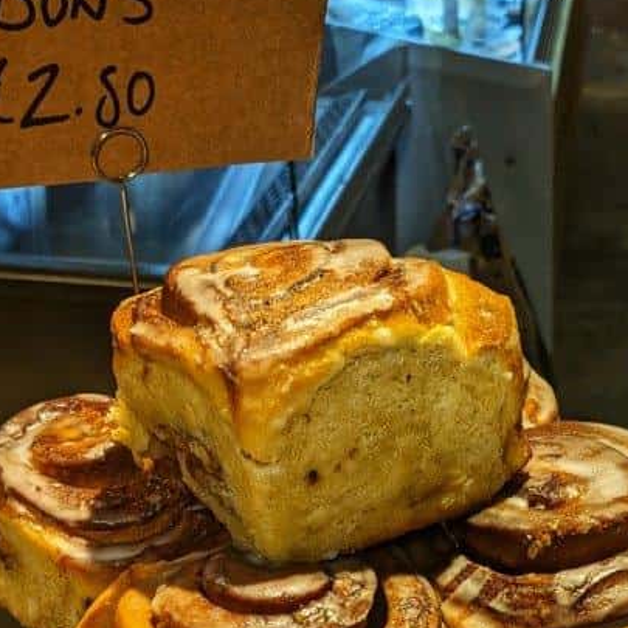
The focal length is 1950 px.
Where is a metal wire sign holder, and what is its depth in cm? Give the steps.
Pixel: (123, 183)
Edges: (117, 126), (137, 295)
Span in pixels = √((137 − 117)² + (295 − 126)²) = 170 px
Physical span ≈ 4.4 cm
Depth = focal length × physical span / span in pixels = 1950 × 4.4 / 170 = 50.5 cm
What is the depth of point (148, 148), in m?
0.504
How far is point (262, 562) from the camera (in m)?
0.462
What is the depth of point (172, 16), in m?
0.489
